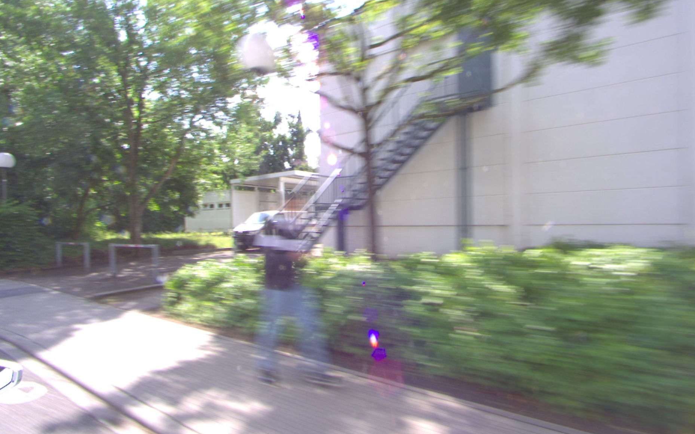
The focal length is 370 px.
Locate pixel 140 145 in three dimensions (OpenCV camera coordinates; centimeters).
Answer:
(-831, -274, 1483)

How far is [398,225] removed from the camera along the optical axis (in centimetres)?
1122

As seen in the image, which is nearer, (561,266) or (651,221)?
(561,266)

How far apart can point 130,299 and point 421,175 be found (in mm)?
7856

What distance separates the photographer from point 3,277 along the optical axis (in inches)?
415

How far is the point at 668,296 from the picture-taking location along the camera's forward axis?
123 inches

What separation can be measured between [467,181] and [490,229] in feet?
4.79

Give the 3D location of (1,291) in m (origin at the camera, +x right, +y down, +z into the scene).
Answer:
(-7.81, 1.62, 8.26)

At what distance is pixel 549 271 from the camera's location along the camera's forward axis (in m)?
4.26

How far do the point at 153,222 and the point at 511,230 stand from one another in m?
37.7

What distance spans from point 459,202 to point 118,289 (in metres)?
8.24

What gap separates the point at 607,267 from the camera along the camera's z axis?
17.1 ft

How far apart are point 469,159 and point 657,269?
17.8ft

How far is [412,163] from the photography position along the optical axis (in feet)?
35.8

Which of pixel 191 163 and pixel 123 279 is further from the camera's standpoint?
pixel 191 163

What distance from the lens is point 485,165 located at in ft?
31.8

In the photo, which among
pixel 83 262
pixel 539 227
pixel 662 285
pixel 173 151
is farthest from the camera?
pixel 173 151

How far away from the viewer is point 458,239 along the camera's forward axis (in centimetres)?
1019

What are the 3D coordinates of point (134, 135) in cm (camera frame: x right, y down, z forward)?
(-837, -307, 1455)

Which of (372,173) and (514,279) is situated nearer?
(514,279)

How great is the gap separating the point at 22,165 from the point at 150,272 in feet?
31.7

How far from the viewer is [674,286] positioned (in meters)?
3.56

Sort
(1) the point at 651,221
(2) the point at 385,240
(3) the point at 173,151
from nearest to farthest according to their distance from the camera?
1. (1) the point at 651,221
2. (2) the point at 385,240
3. (3) the point at 173,151
